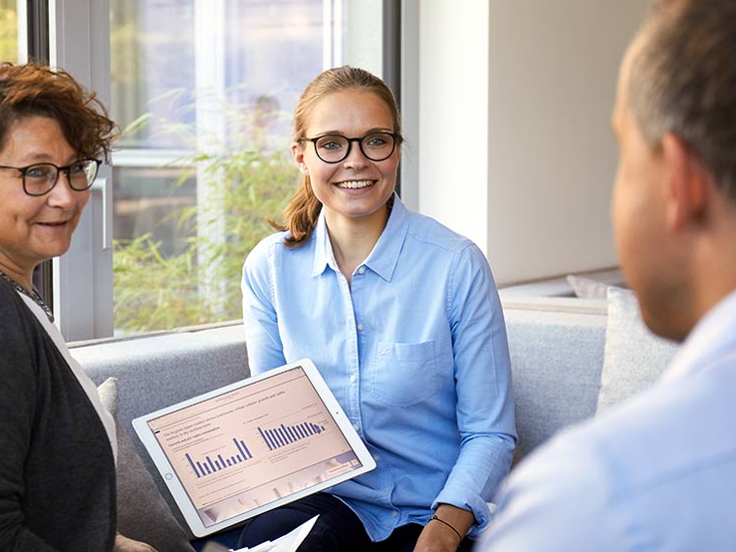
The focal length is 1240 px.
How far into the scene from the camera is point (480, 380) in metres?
2.59

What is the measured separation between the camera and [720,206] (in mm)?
845

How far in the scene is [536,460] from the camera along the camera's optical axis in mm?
801

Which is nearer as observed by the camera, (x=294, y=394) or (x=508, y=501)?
(x=508, y=501)

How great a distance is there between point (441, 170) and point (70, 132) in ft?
8.05

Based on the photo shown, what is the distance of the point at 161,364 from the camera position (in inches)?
115

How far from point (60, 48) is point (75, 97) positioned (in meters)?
1.16

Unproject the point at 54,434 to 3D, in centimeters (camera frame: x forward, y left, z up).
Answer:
(174, 44, -23)

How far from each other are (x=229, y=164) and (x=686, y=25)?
3.10 metres

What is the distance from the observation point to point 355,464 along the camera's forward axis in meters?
2.49

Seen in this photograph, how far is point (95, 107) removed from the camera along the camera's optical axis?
3114mm

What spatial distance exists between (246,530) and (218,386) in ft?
2.23

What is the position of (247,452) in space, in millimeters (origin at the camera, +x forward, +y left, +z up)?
(2521, 246, -360)

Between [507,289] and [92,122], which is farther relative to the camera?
[507,289]

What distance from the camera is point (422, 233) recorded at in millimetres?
2731

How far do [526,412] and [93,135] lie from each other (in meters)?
1.80

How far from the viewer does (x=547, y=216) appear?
14.8 feet

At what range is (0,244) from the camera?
6.30 feet

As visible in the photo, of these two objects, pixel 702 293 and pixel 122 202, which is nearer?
pixel 702 293

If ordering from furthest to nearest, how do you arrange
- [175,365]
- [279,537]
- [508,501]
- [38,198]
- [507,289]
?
1. [507,289]
2. [175,365]
3. [279,537]
4. [38,198]
5. [508,501]

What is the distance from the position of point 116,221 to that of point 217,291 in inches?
20.9

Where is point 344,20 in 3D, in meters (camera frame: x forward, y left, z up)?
(4.35, 0.08, 0.90)

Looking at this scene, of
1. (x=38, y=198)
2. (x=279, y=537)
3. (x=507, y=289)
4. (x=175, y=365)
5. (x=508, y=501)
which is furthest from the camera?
(x=507, y=289)
